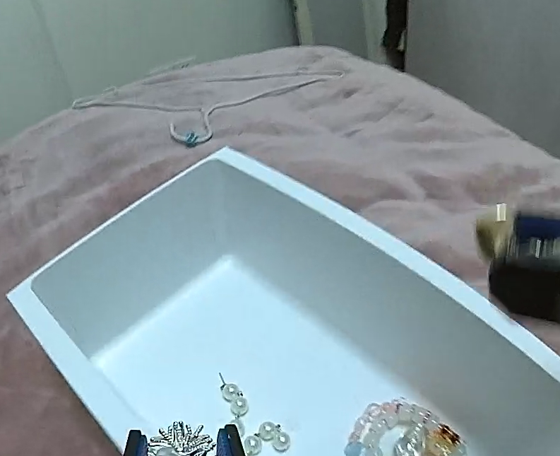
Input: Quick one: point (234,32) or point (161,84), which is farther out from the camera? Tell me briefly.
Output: It would be point (234,32).
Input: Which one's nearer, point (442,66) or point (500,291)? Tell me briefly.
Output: Closer: point (500,291)
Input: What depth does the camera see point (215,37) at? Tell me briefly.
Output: Depth: 1295mm.
